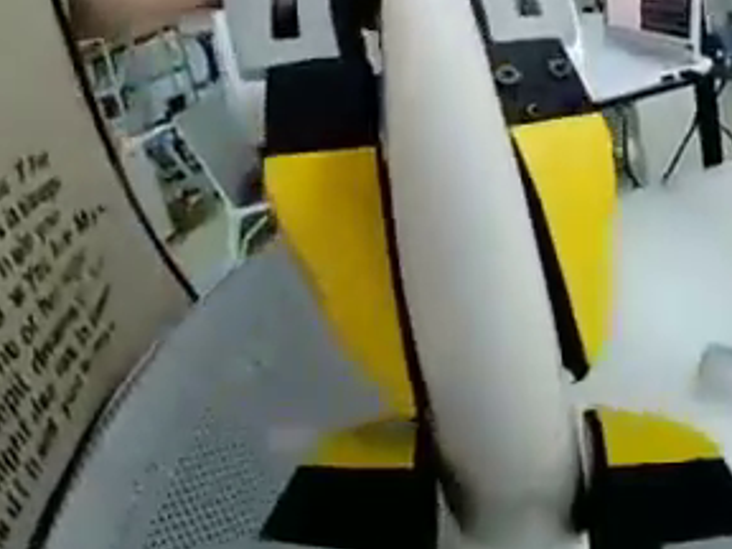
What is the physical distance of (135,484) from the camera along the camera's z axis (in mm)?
191

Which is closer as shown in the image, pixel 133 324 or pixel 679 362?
pixel 133 324

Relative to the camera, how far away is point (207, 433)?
0.231 m

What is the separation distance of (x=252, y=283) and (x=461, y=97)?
236mm

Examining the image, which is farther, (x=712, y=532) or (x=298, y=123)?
(x=298, y=123)

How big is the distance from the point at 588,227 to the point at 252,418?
0.680ft

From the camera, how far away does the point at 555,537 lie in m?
0.086

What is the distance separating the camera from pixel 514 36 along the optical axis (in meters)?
0.104

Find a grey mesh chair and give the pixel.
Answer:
[179, 522]

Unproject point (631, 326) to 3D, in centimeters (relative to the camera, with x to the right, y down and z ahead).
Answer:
(20.0, 4.6, 37.4)

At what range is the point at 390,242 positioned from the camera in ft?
0.293

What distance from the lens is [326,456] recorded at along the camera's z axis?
98 mm

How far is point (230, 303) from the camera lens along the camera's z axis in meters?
0.275

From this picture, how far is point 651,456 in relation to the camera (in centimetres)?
8.1

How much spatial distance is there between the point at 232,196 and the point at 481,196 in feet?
5.924

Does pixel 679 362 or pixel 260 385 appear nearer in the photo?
pixel 260 385

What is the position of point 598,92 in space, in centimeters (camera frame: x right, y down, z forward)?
(26.3, -20.7, 54.4)

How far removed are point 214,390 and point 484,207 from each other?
206 mm
